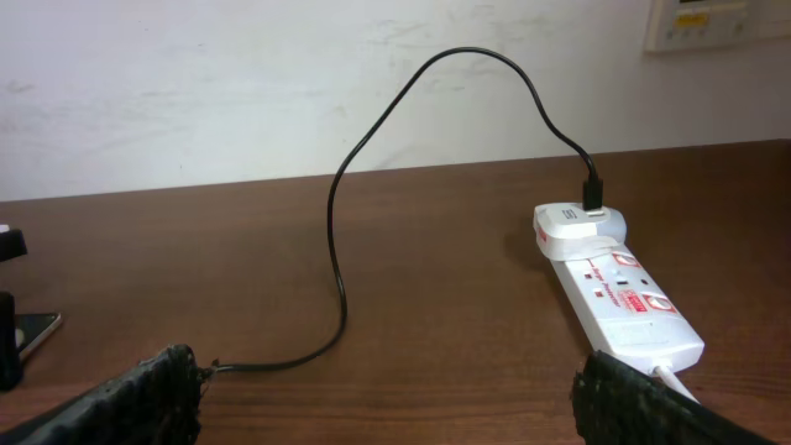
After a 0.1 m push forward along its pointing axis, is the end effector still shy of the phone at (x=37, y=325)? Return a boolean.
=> True
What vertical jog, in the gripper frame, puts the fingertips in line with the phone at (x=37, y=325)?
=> Down 17.3 cm
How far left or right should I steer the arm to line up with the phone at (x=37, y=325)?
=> Left 33.5 cm
